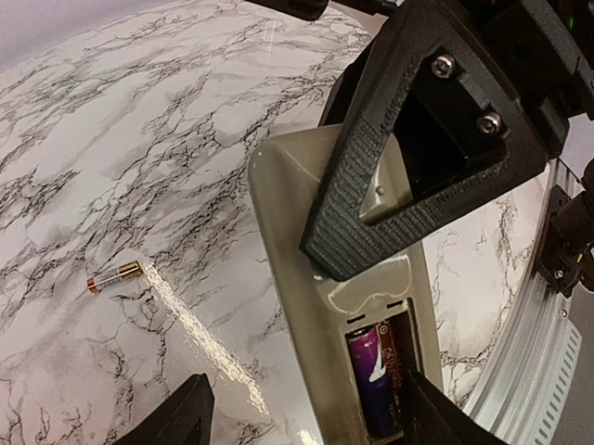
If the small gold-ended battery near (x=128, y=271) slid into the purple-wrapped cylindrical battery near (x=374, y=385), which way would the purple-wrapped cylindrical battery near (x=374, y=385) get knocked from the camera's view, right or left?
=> right
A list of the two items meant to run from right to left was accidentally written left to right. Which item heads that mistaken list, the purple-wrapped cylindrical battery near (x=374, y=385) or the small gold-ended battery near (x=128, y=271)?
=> the small gold-ended battery
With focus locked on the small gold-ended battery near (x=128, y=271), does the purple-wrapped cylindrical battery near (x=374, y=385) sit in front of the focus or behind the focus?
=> in front of the focus
